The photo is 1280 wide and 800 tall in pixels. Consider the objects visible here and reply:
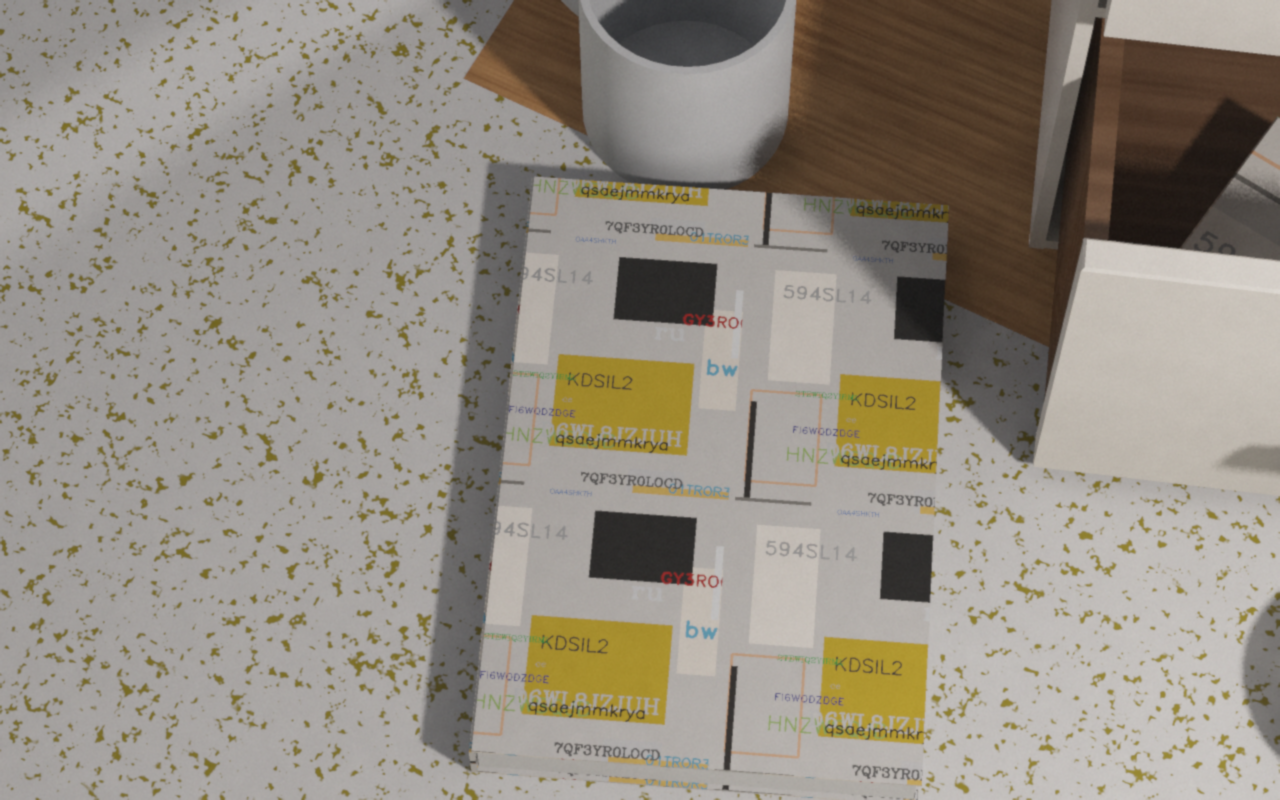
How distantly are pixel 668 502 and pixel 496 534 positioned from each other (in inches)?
2.42

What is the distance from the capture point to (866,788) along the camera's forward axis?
113.4 cm

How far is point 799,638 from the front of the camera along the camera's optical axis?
114.4cm

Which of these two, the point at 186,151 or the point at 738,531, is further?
the point at 186,151

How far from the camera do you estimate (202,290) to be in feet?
4.031

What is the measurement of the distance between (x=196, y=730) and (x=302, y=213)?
0.207 meters

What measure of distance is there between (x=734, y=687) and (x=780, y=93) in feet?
0.744

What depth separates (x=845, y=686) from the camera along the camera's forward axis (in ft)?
3.729

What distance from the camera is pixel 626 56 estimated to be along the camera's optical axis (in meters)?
1.169

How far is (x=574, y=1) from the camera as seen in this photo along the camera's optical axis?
125.3 centimetres

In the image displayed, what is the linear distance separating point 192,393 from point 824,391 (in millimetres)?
230

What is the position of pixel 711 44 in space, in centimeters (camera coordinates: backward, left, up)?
(-126.9, -2.7, 13.6)

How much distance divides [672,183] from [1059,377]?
18.8 cm

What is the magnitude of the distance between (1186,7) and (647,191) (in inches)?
9.52

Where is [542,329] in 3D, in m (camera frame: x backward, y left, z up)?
(-1.197, 0.035, 0.025)

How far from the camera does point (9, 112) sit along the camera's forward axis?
4.142 feet

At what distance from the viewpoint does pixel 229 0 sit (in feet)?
4.212

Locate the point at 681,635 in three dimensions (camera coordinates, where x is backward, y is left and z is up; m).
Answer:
(-1.145, -0.014, -0.081)

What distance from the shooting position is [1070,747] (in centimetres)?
114.9
